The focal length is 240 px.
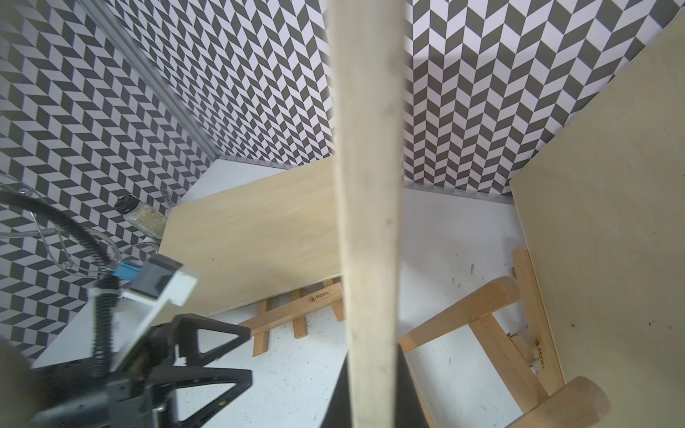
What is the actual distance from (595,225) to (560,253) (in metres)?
0.056

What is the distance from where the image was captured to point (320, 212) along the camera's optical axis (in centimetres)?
53.5

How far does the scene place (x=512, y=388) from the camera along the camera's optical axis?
17.8cm

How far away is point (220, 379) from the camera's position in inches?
9.07

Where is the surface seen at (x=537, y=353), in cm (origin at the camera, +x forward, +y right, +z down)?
(32.6, 25.4, 17.0)

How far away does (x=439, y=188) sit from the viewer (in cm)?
56.3

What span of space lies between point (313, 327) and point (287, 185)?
325 millimetres

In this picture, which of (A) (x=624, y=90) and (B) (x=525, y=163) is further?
(B) (x=525, y=163)

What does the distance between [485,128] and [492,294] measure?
0.351 meters

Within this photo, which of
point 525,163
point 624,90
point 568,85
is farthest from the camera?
point 525,163

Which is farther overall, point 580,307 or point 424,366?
point 424,366

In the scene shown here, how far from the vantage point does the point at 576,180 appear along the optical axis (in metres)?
0.327

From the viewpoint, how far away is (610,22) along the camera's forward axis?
0.932 ft

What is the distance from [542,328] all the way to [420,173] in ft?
1.124

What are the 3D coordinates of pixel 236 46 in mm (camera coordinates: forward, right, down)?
(482, -231, -326)

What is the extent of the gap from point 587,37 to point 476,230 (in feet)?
0.997

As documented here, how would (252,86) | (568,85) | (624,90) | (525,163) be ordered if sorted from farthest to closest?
(252,86) → (525,163) → (568,85) → (624,90)

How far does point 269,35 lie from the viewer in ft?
1.438

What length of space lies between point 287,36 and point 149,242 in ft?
1.828

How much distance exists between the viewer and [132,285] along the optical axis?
22.1 centimetres

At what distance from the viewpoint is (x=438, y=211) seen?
20.76 inches

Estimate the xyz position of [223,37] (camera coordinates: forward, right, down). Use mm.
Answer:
(477, -256, -338)

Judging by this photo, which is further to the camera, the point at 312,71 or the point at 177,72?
the point at 177,72
